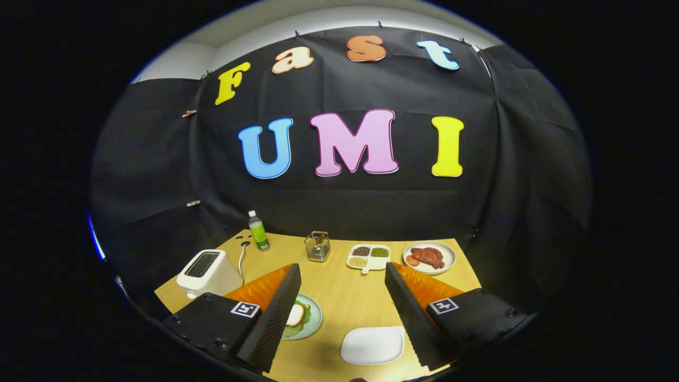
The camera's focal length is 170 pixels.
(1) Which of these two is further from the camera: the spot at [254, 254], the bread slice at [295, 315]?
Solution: The spot at [254, 254]
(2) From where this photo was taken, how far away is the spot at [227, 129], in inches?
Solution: Roughly 30.7 in
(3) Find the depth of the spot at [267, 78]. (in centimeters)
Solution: Roughly 64.9 cm
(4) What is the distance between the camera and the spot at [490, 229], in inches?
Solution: Roughly 25.2 in
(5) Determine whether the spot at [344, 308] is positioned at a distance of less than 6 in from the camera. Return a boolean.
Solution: False
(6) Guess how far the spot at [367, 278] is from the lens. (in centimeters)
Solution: Roughly 51.3 cm
